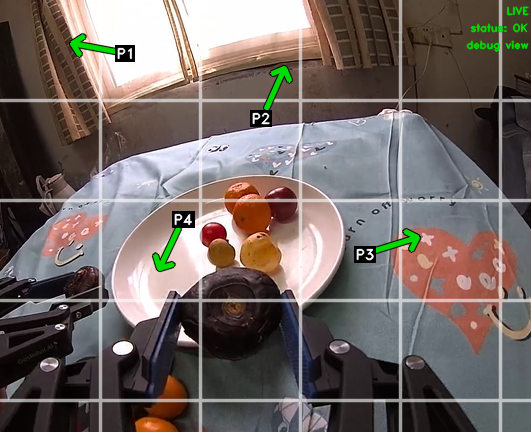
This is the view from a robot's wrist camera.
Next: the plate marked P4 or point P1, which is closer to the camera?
The plate marked P4 sits closer.
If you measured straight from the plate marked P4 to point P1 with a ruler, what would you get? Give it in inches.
Just about 48.7 inches.
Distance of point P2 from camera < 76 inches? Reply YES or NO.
YES
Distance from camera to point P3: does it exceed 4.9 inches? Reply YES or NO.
YES
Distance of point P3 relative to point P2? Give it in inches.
About 36.0 inches.
